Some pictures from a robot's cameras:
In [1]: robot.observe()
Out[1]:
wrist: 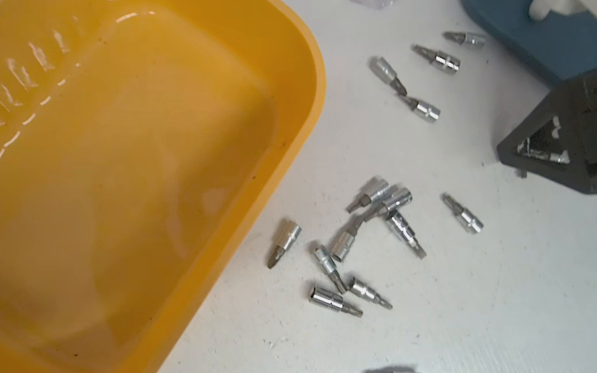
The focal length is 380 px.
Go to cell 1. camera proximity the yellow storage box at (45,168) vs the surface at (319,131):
The yellow storage box at (45,168).
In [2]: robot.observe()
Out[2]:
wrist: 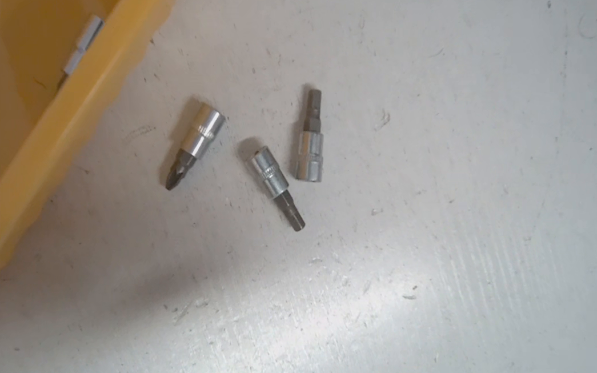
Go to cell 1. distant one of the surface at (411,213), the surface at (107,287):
The surface at (411,213).
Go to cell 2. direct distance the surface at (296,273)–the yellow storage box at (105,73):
0.110 m.
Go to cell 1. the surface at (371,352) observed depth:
0.266 m.
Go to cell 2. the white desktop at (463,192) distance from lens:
0.188 m.
